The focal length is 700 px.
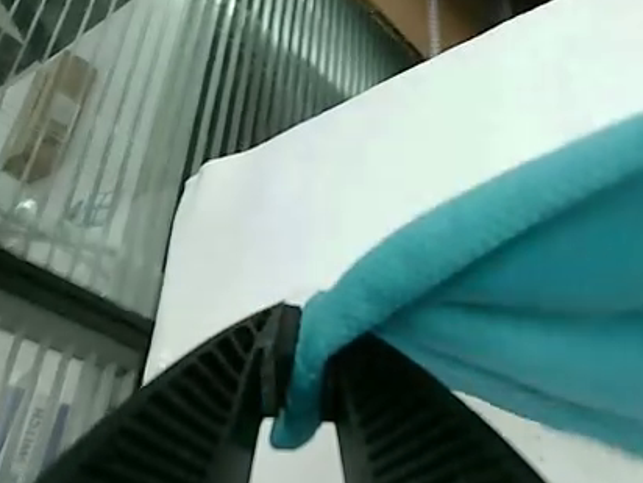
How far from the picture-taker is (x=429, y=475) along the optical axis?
89 millimetres

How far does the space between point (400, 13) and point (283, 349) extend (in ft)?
4.633

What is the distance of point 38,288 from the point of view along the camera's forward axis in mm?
611

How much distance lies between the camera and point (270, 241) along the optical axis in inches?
24.77

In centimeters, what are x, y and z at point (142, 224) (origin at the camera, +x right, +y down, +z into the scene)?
(-20.0, -1.9, 79.5)

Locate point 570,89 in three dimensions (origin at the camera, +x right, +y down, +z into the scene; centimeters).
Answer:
(17.8, -10.8, 49.6)

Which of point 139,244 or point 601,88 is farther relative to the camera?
point 139,244

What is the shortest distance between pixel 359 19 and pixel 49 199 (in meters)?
0.830

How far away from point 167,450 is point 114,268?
690mm

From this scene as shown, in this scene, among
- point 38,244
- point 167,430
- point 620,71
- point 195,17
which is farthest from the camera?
point 195,17

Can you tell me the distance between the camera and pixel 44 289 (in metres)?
0.616

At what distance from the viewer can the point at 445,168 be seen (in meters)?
0.536

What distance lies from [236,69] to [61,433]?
1.842ft

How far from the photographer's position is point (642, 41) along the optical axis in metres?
0.477

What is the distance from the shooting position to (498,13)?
1.774 meters

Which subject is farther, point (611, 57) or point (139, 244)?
point (139, 244)

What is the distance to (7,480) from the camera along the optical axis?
23.98 inches

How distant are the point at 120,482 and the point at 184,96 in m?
0.861

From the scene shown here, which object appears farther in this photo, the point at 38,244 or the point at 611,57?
the point at 38,244

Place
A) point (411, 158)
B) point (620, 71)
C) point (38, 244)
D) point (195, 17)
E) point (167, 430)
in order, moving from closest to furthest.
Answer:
point (167, 430) < point (620, 71) < point (411, 158) < point (38, 244) < point (195, 17)

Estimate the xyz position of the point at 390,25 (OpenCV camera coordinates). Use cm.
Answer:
(14.1, -43.7, 141.0)

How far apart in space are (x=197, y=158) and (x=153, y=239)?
146 mm

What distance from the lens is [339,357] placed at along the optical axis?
120mm
